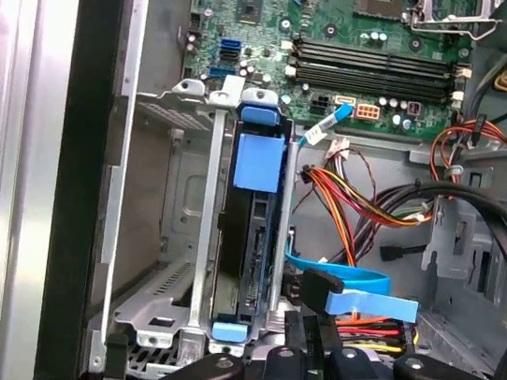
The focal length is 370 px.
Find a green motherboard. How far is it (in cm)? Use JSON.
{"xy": [318, 21], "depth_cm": 32.0}
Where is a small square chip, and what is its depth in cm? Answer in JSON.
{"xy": [249, 7], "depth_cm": 31.5}
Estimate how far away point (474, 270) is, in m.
0.315
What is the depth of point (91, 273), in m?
0.164
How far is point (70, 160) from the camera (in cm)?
16.1
